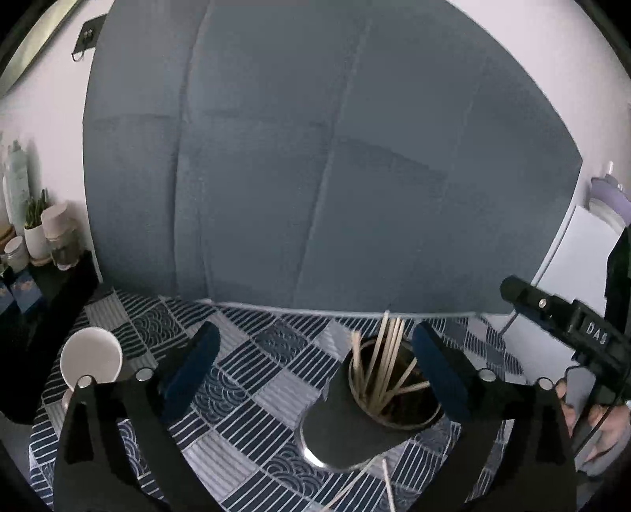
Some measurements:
What depth would a depth sensor at the camera report for the blue patterned tablecloth at [252, 398]? Round it. Answer: 29 cm
Report the depth value at the large grey-blue padded panel at [323, 177]. Round it. Answer: 32 cm
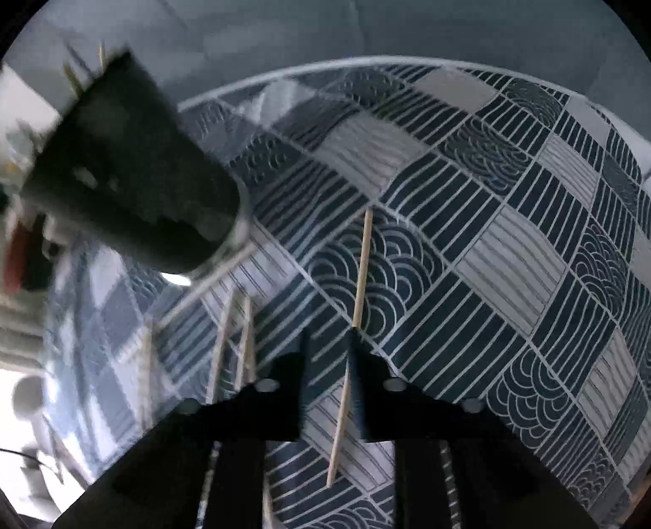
What depth would a depth sensor at the camera report for the holder at [132, 173]? Round it. Answer: 10 cm
Report the depth value at the chopstick at [361, 270]. Round it. Answer: 17 cm
